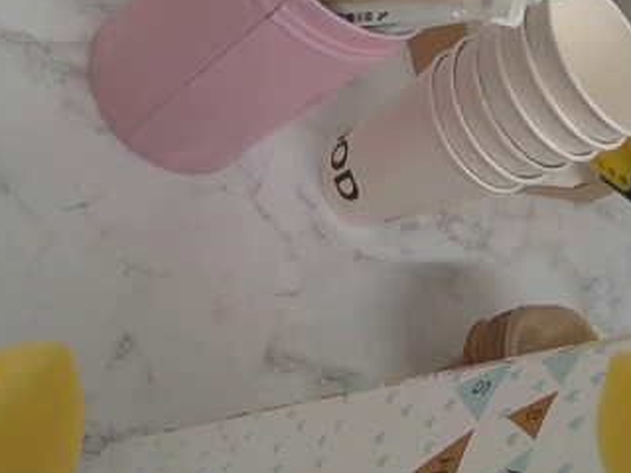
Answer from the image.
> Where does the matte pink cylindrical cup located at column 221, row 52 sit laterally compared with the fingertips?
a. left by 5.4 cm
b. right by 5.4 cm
a
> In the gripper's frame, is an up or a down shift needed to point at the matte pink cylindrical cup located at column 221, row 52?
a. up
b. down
b
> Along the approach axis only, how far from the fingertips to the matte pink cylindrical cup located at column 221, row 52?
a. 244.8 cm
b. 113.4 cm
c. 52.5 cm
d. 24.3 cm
d
